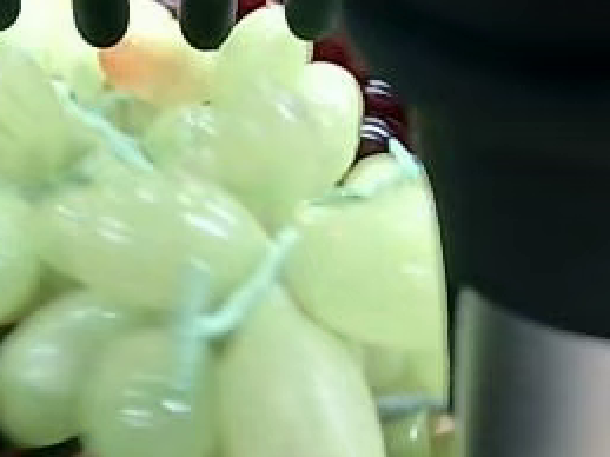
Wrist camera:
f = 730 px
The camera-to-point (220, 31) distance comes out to 158 mm.
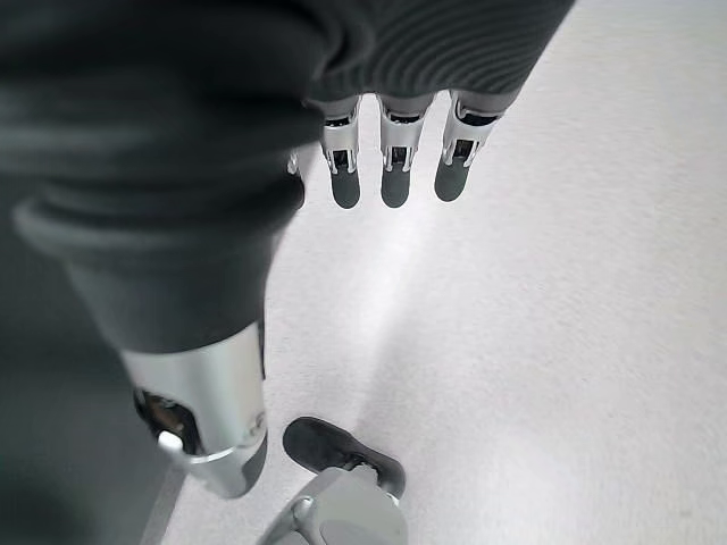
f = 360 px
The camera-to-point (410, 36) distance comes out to 68 mm.
